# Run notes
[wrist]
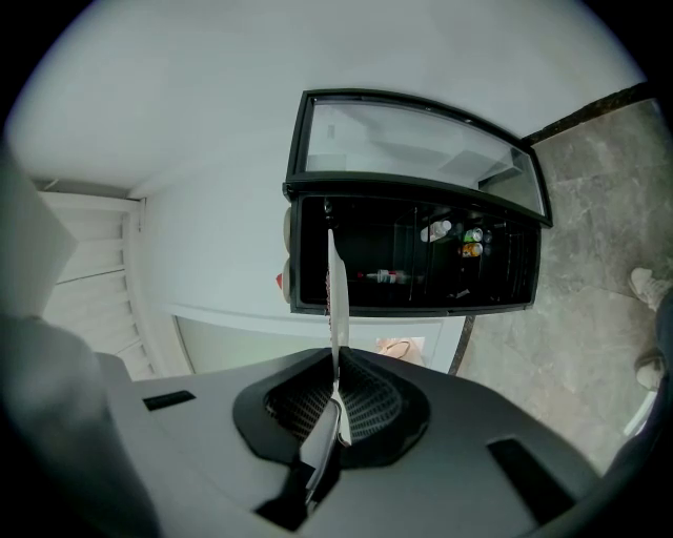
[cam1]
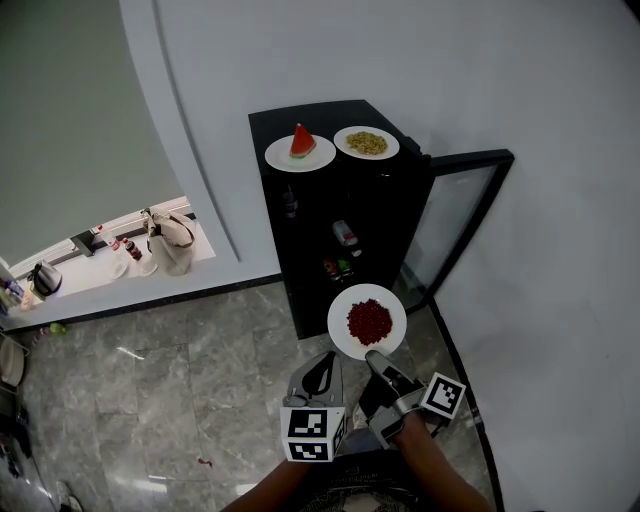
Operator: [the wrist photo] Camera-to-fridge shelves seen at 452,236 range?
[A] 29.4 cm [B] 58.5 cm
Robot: B
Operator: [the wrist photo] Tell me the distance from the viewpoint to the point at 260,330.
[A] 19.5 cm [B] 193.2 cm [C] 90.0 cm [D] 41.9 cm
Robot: C
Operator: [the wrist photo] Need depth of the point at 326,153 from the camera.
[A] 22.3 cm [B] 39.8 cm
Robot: B
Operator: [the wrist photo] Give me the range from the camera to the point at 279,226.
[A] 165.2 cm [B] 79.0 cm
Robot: B
